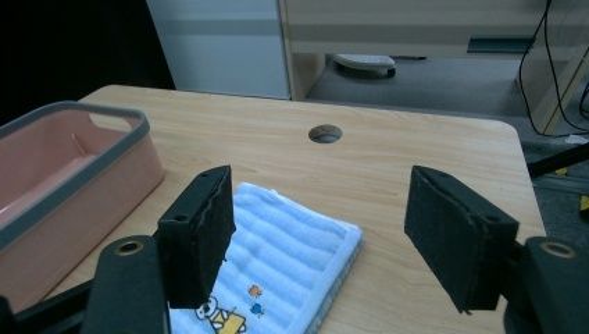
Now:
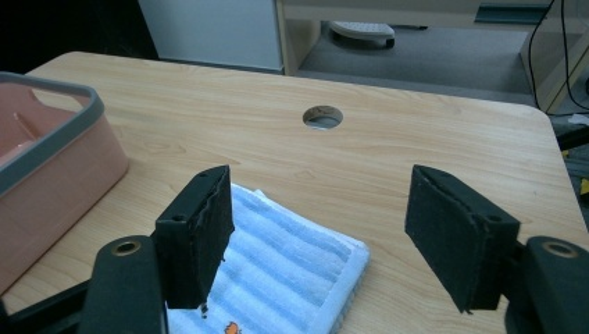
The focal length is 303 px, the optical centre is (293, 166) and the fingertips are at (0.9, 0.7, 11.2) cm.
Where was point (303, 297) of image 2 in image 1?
[309, 264]
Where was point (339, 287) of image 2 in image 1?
[337, 258]
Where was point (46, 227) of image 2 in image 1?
[103, 220]
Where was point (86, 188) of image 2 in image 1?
[133, 190]
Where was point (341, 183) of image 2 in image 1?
[340, 184]
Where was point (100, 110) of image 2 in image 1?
[147, 129]
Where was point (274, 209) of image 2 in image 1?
[286, 203]
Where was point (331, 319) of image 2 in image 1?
[331, 279]
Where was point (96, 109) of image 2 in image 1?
[144, 128]
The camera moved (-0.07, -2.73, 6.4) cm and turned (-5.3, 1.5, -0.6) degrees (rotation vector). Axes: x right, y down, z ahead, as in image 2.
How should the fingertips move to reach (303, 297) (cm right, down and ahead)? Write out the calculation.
In image 1: (309, 264)
Lens distortion: small
With the camera's turn undone = (309, 264) rotated by (5.3, -1.5, 0.6) degrees = (300, 234)
Shift in y = 234 - 297 = -63 px
Pixels from centre = 234 - 166 = 68 px
Depth = (focal length × move down - pixels from centre × move ahead) / shift = (303 × (-2.73) - 68 × 6.4) / (-63) = (-827.19 - 435.2) / (-63) = -1262.39 / (-63) = 20.0 cm
Right of the camera = (x - centre x) × depth / focal length = (303 - 293) × 20.0 / 303 = 0.7 cm
Down from the camera = (y - centre y) × depth / focal length = (297 - 166) × 20.0 / 303 = 8.6 cm
From the fingertips = (right, down, depth) - fingertips = (0.7, 8.6, 20.0) - (0.9, 0.7, 11.2) = (-0.2, 7.9, 8.8) cm
If I closed now, would that point be between the fingertips? no
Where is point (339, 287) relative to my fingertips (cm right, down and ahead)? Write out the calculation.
In image 1: (337, 258)
Lens distortion: small
With the camera's turn undone = (337, 258) rotated by (5.3, -1.5, 0.6) degrees = (327, 228)
Shift in y = 228 - 287 = -59 px
Pixels from centre = 228 - 166 = 62 px
Depth = (focal length × move down - pixels from centre × move ahead) / shift = (303 × (-2.73) - 62 × 6.4) / (-59) = (-827.19 - 396.8) / (-59) = -1223.99 / (-59) = 20.7 cm
Right of the camera = (x - centre x) × depth / focal length = (339 - 293) × 20.7 / 303 = 3.1 cm
Down from the camera = (y - centre y) × depth / focal length = (287 - 166) × 20.7 / 303 = 8.3 cm
From the fingertips = (right, down, depth) - fingertips = (3.1, 8.3, 20.7) - (0.9, 0.7, 11.2) = (2.2, 7.6, 9.5) cm
If I closed now, would that point be between the fingertips? no
